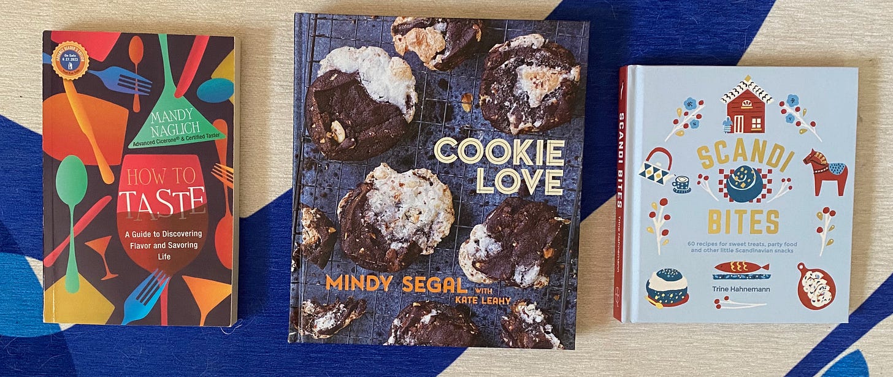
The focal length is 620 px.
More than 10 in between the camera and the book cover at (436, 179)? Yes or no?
yes

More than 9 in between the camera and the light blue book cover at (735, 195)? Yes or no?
yes

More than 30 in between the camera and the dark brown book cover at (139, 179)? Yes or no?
no

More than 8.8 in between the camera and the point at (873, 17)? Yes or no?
yes

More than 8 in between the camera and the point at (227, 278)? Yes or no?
yes

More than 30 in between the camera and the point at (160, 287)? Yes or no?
no

